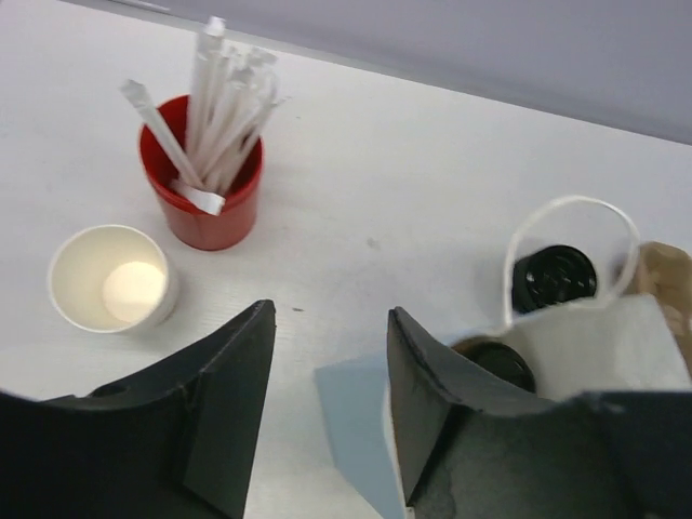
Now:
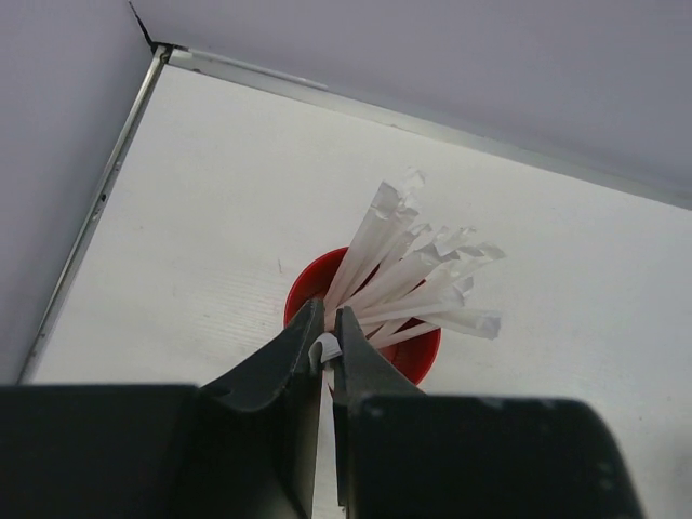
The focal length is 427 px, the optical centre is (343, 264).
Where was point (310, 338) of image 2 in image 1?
on the gripper
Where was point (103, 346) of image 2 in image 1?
out of view
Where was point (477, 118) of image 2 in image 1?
[301, 29]
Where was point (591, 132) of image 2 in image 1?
[388, 32]
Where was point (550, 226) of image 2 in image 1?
[370, 111]
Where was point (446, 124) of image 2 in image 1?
[277, 37]
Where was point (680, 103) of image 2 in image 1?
out of view
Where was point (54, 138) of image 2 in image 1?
out of view
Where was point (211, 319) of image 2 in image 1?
[87, 206]
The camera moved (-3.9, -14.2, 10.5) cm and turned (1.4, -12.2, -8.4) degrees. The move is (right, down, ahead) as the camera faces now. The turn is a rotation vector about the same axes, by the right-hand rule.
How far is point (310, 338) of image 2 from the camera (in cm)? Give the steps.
Same point in image 1: it moves with the camera, so can't triangulate
Depth by eye ≈ 11.0 cm
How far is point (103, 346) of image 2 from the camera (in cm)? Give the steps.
Same point in image 1: out of view, so can't triangulate
Depth by eye ≈ 41.1 cm
